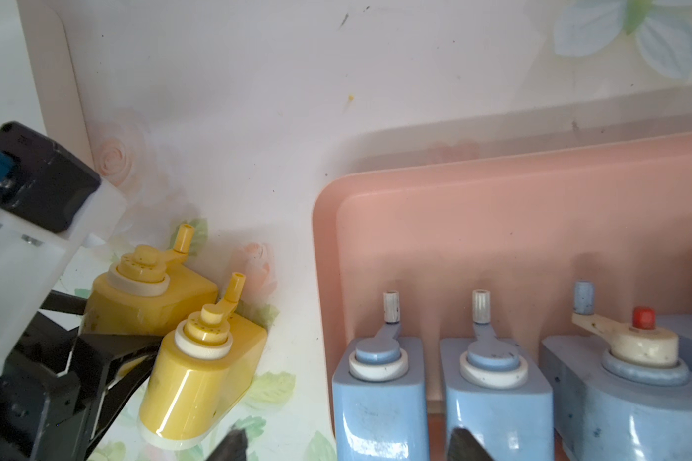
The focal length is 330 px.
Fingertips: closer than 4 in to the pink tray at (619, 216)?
No.
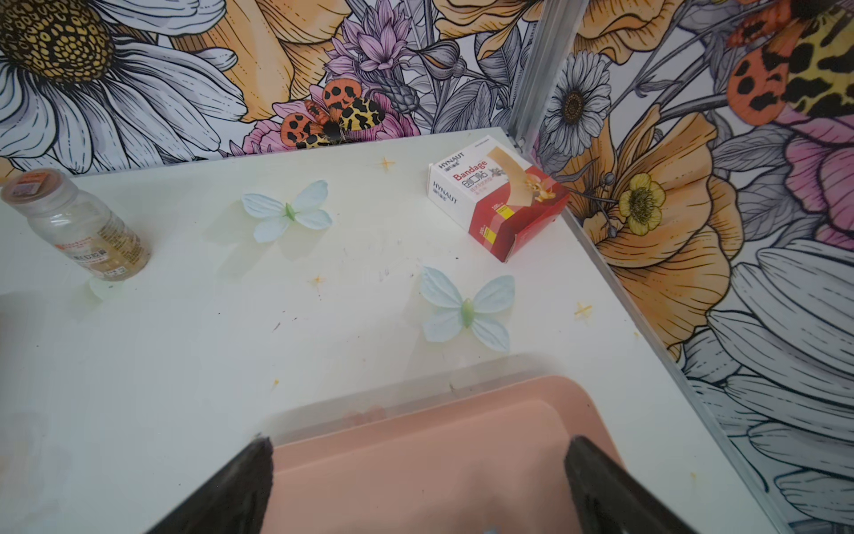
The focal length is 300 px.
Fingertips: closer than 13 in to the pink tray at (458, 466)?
Yes.
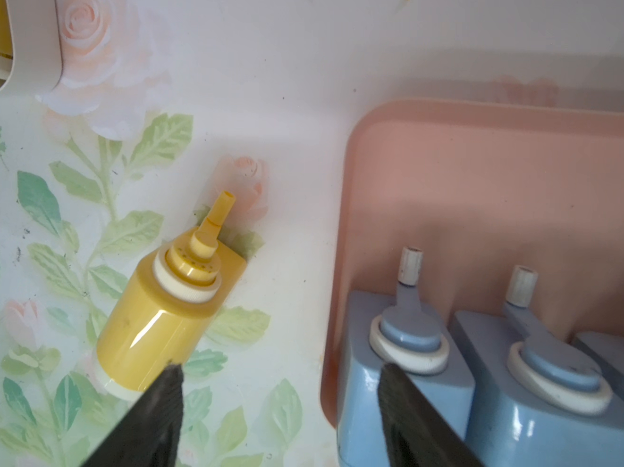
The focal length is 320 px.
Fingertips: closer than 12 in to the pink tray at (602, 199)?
Yes.
